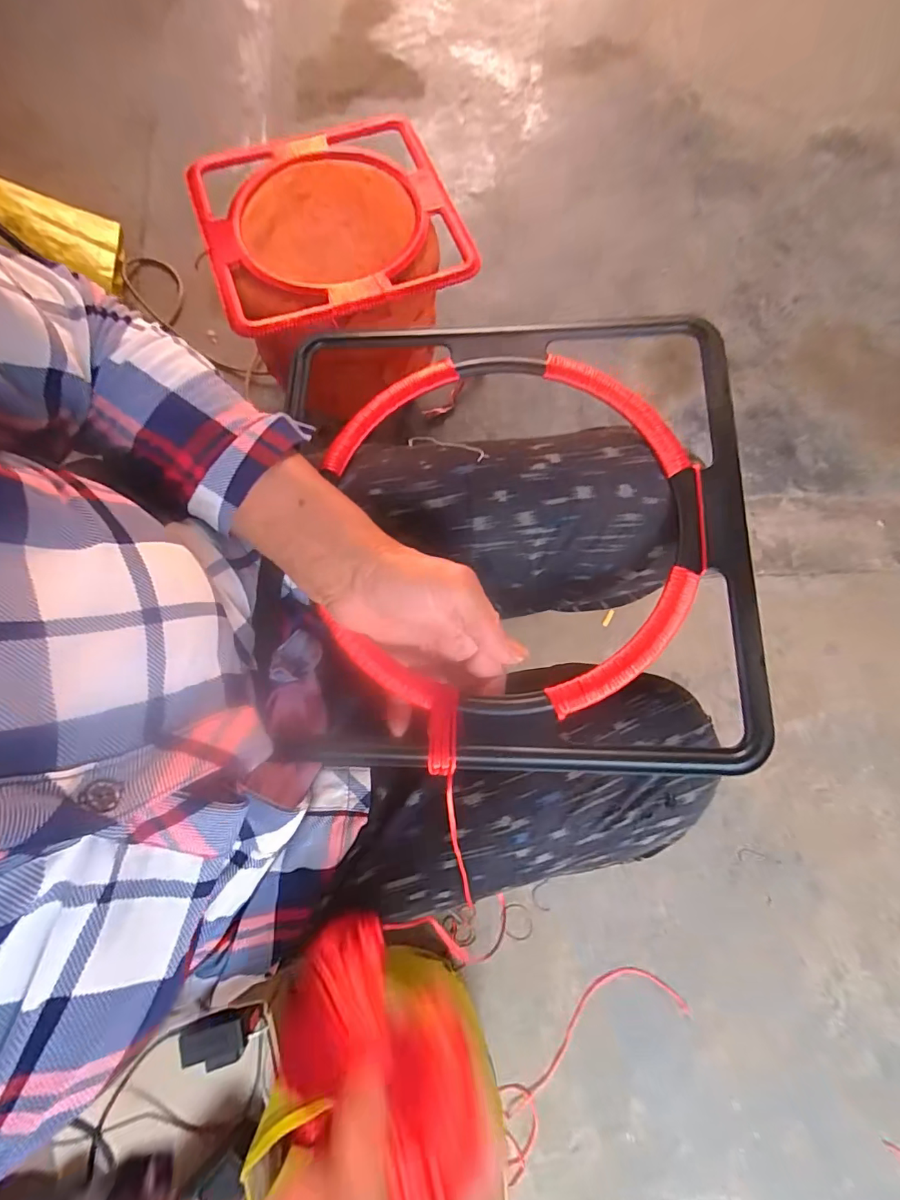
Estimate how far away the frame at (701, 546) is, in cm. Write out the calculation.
Edges: (307, 745), (774, 745)
Physical size ≈ 32.8 cm
Apparent size = 774 - 307 = 467 px
Focal length ≈ 470 px
Depth = focal length · physical size / apparent size = 470 · 32.8 / 467 = 33.0 cm
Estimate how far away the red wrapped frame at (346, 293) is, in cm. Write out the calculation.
Edges: (208, 262), (448, 192)
Physical size ≈ 34.5 cm
Apparent size = √((448 - 208)² + (262 - 192)²) = 250 px
Depth = focal length · physical size / apparent size = 470 · 34.5 / 250 = 64.9 cm
